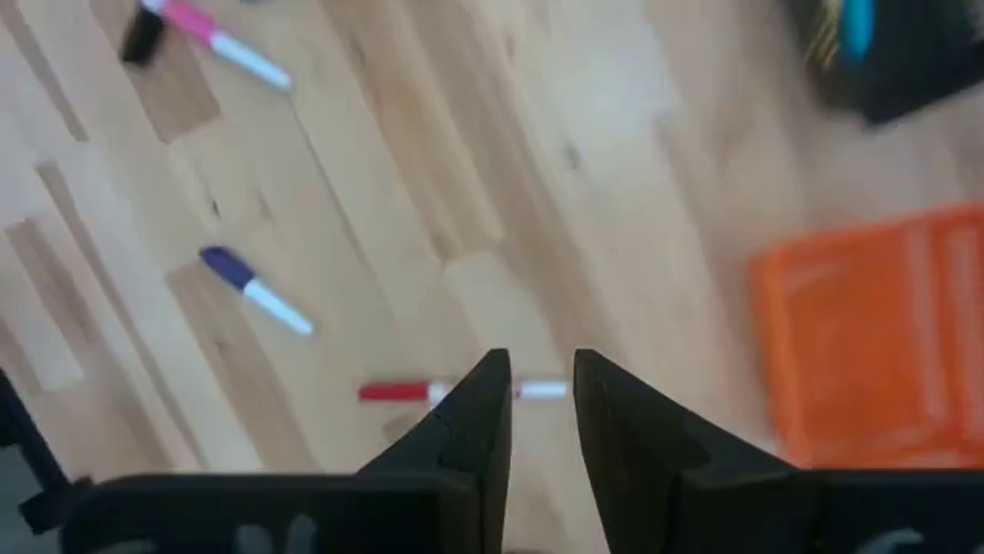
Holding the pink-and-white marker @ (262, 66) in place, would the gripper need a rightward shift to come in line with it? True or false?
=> false
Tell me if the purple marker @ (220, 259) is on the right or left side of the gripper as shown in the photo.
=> left
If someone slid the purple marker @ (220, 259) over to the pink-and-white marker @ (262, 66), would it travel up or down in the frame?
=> up
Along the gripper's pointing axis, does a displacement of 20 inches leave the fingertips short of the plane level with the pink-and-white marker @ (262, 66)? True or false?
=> false
